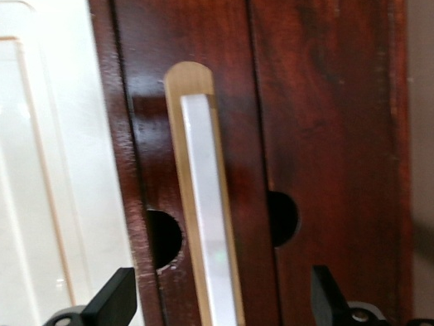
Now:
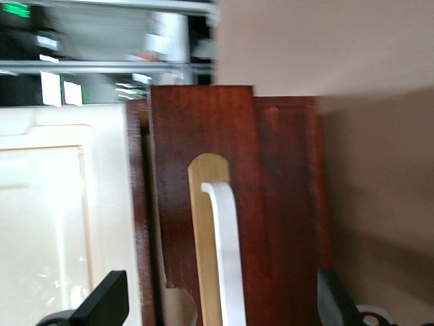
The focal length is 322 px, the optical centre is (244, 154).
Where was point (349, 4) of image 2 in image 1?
out of view
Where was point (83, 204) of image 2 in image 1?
[34, 132]
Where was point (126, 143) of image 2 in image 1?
[91, 33]
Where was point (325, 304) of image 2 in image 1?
on the gripper
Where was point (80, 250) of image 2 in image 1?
[39, 201]
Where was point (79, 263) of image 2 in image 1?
[40, 219]
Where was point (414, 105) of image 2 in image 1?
out of view
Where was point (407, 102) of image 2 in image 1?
out of view
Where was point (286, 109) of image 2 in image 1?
out of view
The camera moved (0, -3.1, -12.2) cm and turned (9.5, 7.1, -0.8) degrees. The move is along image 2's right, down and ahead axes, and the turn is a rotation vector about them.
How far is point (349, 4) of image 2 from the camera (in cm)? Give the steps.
Same point in image 1: out of view, so can't triangulate
Depth: about 29.3 cm
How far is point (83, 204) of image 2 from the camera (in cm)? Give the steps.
Same point in image 1: (34, 132)
Lens distortion: small
Corrected for the turn = (34, 132) rotated by (-9.5, -7.1, 0.8) degrees = (-29, 183)
Shift in x = -29 - 83 = -112 px
Pixels from centre = -29 - 244 = -273 px
Depth = (focal length * move right - pixels from centre * move ahead) / shift = (322 * 0 - (-273) * (-12.2)) / (-112) = (0 - 3330.6) / (-112) = -3330.6 / (-112) = 29.7 cm
